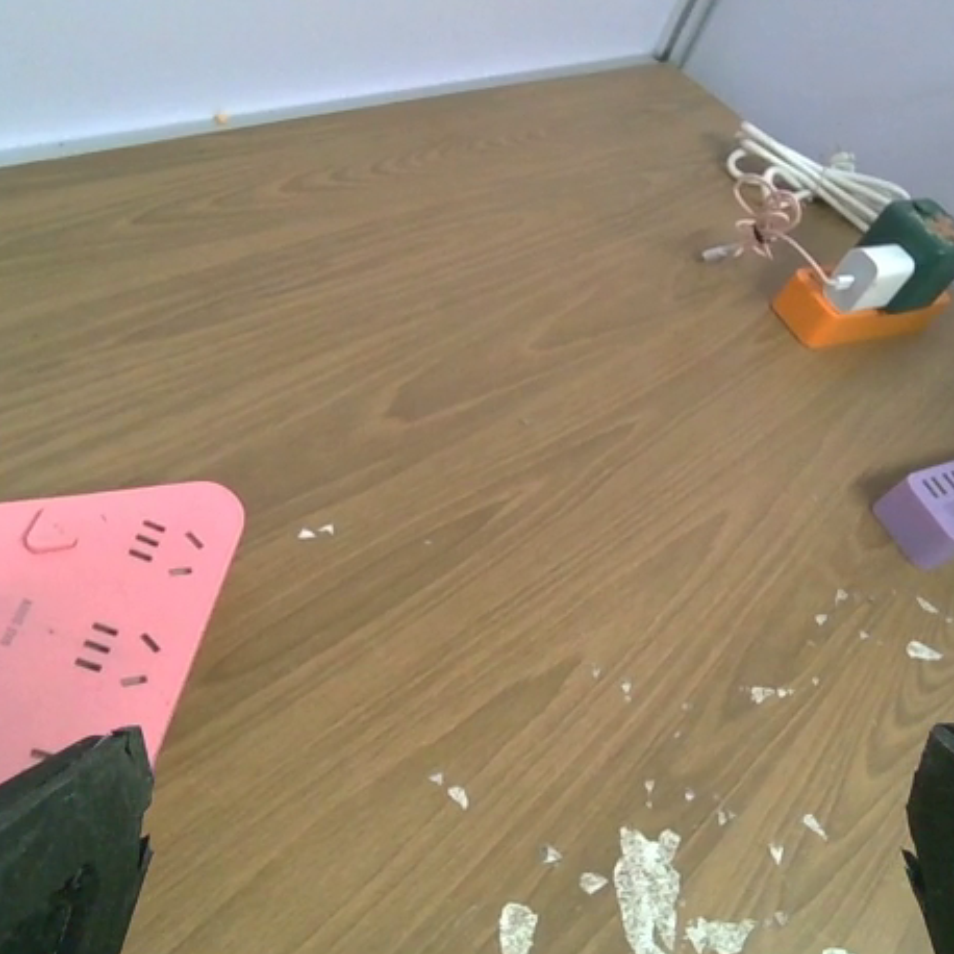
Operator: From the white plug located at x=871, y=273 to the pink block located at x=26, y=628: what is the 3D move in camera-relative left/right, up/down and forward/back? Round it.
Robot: left: 38 cm, down: 18 cm, back: 28 cm
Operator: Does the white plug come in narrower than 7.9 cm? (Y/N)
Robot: Y
